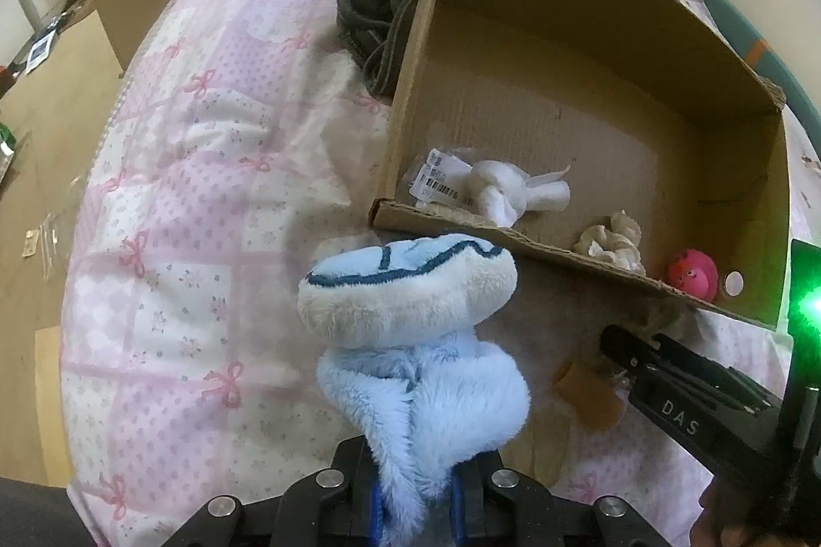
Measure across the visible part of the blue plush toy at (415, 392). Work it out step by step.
Physical size ~ 5.2 cm
Edge pixels: (343, 413), (517, 365)
Size in the image = sqrt((517 - 343)**2 + (413 - 365)**2) = 180 px
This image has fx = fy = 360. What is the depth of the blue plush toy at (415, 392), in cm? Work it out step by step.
Distance from the camera = focal length * physical size / size in the image = 360 * 5.2 / 180 = 10.4 cm
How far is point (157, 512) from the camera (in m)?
0.114
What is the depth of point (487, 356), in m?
0.105
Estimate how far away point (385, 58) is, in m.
0.197
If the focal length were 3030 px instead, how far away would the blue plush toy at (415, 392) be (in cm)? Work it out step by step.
Distance from the camera = focal length * physical size / size in the image = 3030 * 5.2 / 180 = 87.5 cm
